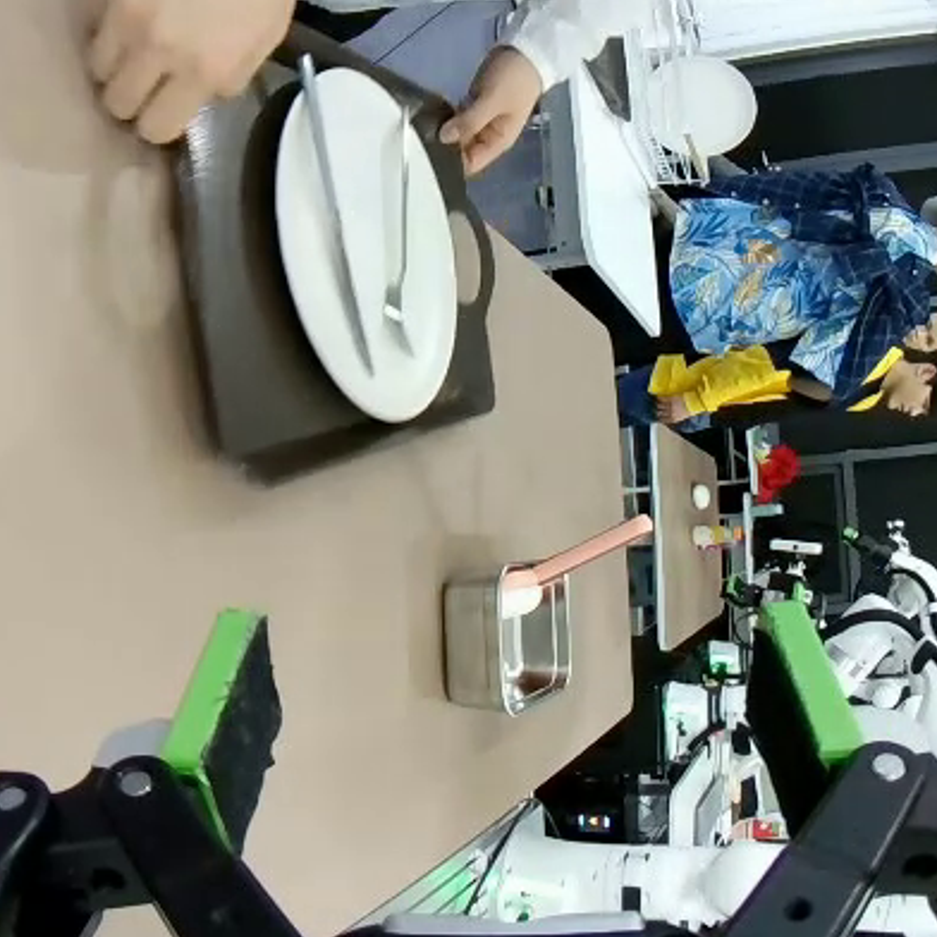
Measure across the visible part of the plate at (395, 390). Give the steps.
Actual size ~ 23.8 cm
Edges: (331, 69), (402, 421)
Apparent size = sqrt((402 - 331)**2 + (421 - 69)**2) = 359 px
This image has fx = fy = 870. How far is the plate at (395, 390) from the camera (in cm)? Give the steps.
Distance from the camera = focal length * actual size / apparent size = 870 * 23.8 / 359 = 57.7 cm
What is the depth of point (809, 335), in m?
1.98
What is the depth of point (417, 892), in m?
0.87
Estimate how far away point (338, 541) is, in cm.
56.0
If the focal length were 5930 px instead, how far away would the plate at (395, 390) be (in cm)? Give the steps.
Distance from the camera = focal length * actual size / apparent size = 5930 * 23.8 / 359 = 393.1 cm
